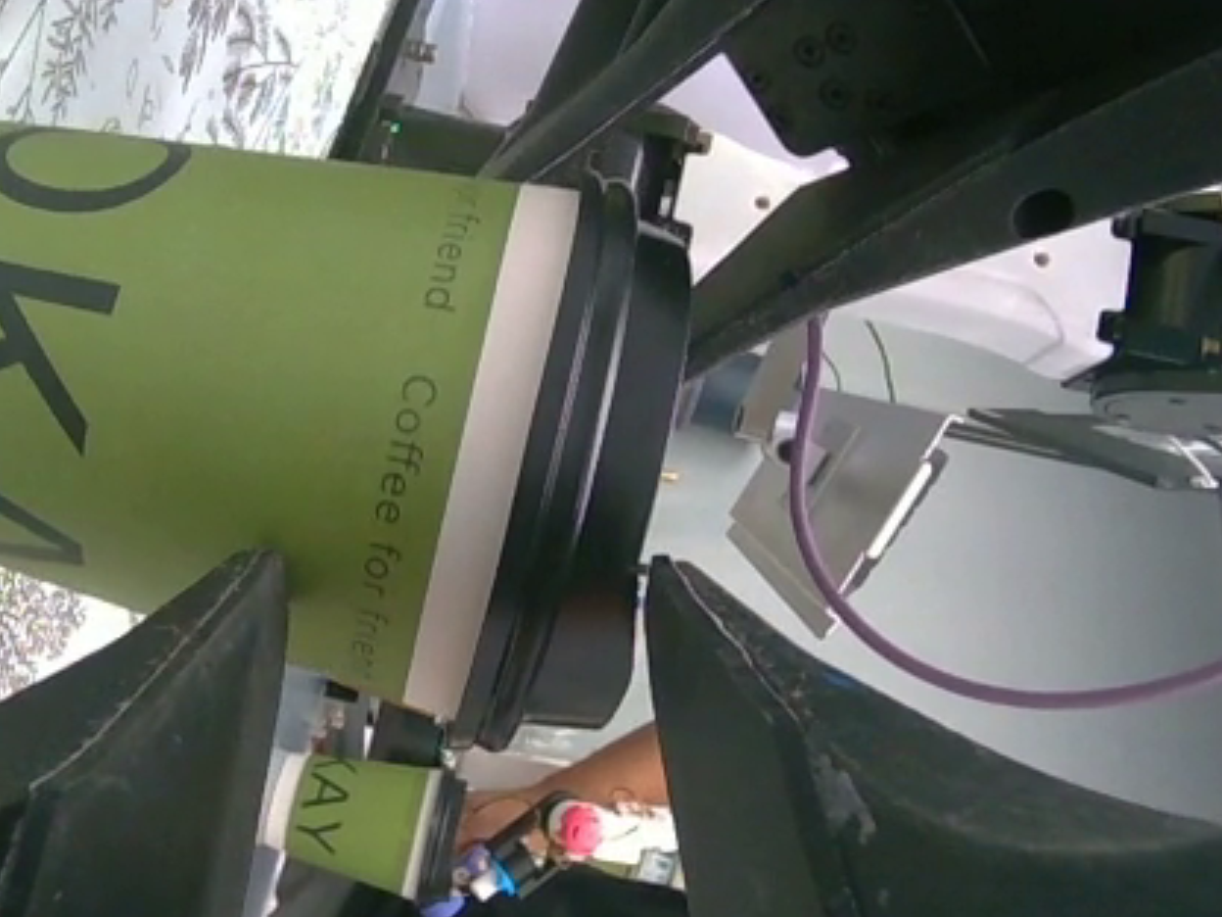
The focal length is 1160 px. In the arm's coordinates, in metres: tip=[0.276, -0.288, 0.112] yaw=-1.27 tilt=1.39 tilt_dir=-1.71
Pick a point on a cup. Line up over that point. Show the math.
Cup: pixel (95, 360)
Going straight down, the gripper lands at: (102, 502)
Offset right in the picture ~ 0.016 m
Offset up in the picture ~ 0.011 m
Picture right, in the arm's axes = (cos(yaw), sin(yaw)) = (cos(-1.27), sin(-1.27)) = (0.296, -0.955)
Picture up, in the arm's axes = (-sin(yaw), cos(yaw)) = (0.955, 0.296)
Move = offset right * picture right + offset up * picture up = 0.016 * (0.296, -0.955) + 0.011 * (0.955, 0.296) = (0.015, -0.012) m
Target = tip + move = (0.276, -0.288) + (0.015, -0.012) = (0.291, -0.300) m
Length of the move = sqrt(0.015**2 + (-0.012)**2) = 0.019 m
Already lined up (within 0.02 m)? 0.019 < 0.02, so yes
